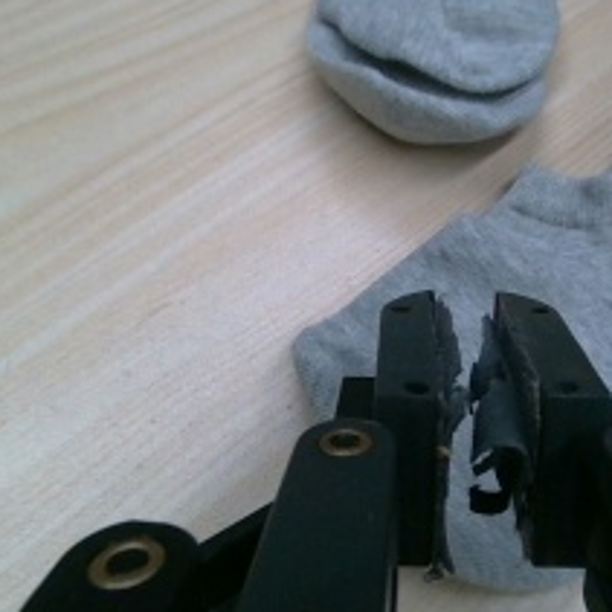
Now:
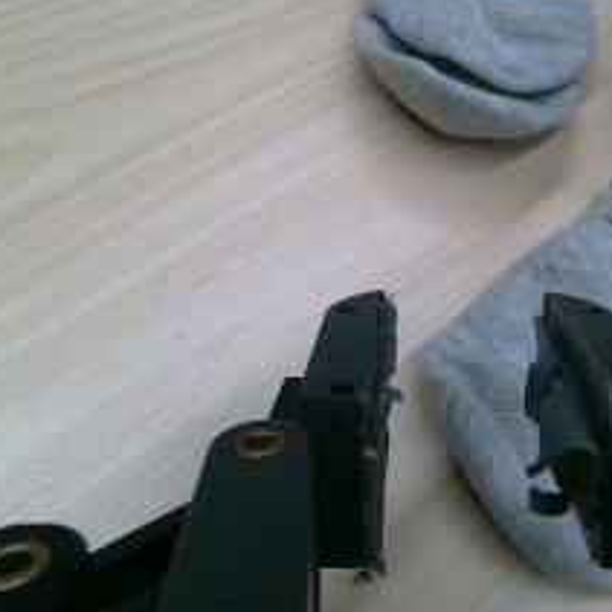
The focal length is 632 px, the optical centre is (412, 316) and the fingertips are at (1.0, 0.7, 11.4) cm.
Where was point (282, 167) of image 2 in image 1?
[234, 187]
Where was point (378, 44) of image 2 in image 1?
[328, 53]
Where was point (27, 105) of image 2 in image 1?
out of view
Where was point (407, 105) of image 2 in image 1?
[362, 114]
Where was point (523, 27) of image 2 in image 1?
[483, 23]
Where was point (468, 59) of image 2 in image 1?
[424, 61]
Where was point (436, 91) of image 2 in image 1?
[387, 100]
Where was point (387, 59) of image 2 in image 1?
[335, 69]
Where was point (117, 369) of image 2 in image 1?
[64, 415]
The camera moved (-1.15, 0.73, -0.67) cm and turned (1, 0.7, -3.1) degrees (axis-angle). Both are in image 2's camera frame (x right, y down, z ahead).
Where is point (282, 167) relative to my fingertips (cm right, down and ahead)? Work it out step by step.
In image 1: (234, 187)
Lens distortion: small
Corrected for the turn = (234, 187) rotated by (-1, -0.7, 3.1) degrees = (233, 188)
Parallax in x = 233 - 282 = -49 px
Pixels from centre = 233 - 412 = -179 px
Depth = (focal length × move right - pixels from centre × move ahead) / parallax = (632 × (-1.15) - (-179) × (-0.67)) / (-49) = (-726.8 - 119.93) / (-49) = -846.73 / (-49) = 17.3 cm
Right of the camera = (x - centre x) × depth / focal length = (282 - 412) × 17.3 / 632 = -3.6 cm
Down from the camera = (y - centre y) × depth / focal length = (167 - 316) × 17.3 / 632 = -4.1 cm
Offset = (right, down, depth) - fingertips = (-3.6, -4.1, 17.3) - (1.0, 0.7, 11.4) = (-4.6, -4.8, 5.9) cm
Is that point where the fingertips would close? no
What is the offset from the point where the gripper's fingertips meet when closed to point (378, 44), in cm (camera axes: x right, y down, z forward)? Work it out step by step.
In image 1: (328, 53)
Lens distortion: small
Corrected for the turn = (328, 53) rotated by (-1, -0.7, 3.1) degrees = (335, 61)
Parallax in x = 335 - 378 = -43 px
Pixels from centre = 335 - 412 = -77 px
Depth = (focal length × move right - pixels from centre × move ahead) / parallax = (632 × (-1.15) - (-77) × (-0.67)) / (-43) = (-726.8 - 51.59) / (-43) = -778.39 / (-43) = 18.1 cm
Right of the camera = (x - centre x) × depth / focal length = (378 - 412) × 18.1 / 632 = -1.0 cm
Down from the camera = (y - centre y) × depth / focal length = (44 - 316) × 18.1 / 632 = -7.8 cm
Offset = (right, down, depth) - fingertips = (-1.0, -7.8, 18.1) - (1.0, 0.7, 11.4) = (-2.0, -8.5, 6.7) cm
Is that point where the fingertips would close? no
